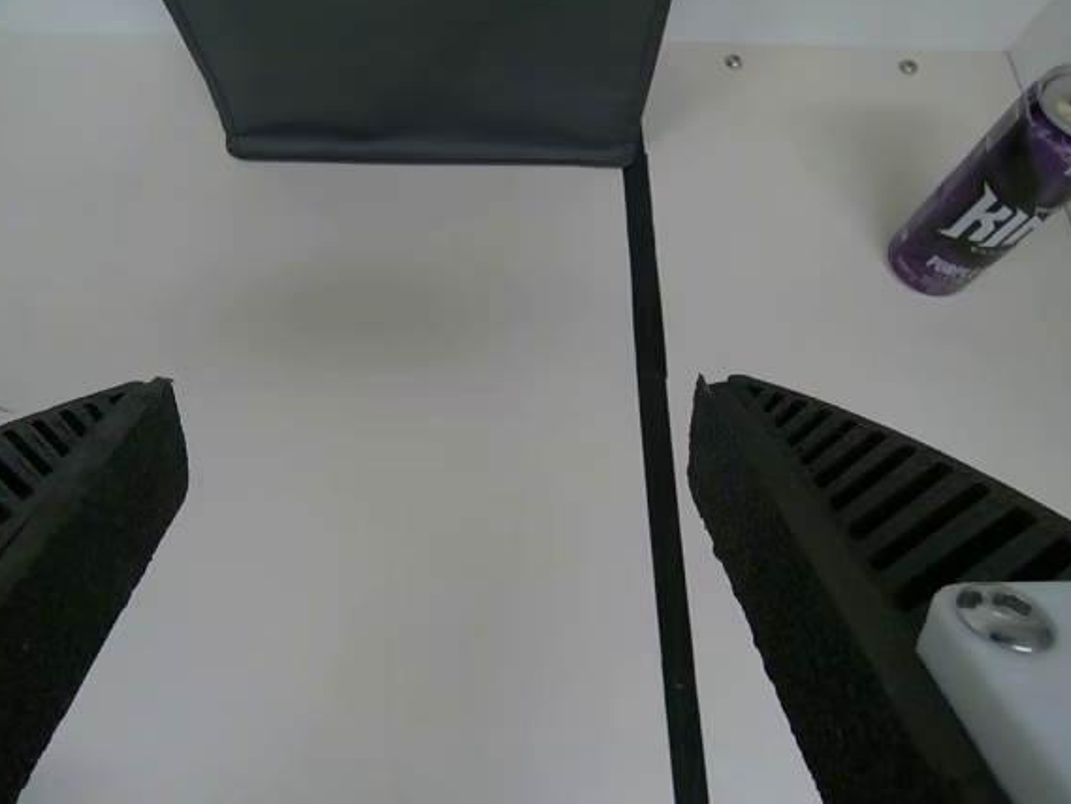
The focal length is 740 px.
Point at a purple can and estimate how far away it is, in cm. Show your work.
Pixel: (998, 192)
Opposite edges: (972, 149), (1044, 220)
Size in pixels = √((1044 − 972)² + (220 − 149)²) = 101 px
Actual size ≈ 5.6 cm
Depth = focal length × actual size ÷ size in pixels = 740 × 5.6 ÷ 101 = 41.0 cm
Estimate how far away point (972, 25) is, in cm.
58.0
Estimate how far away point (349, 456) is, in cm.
44.5
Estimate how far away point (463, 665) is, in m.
0.398
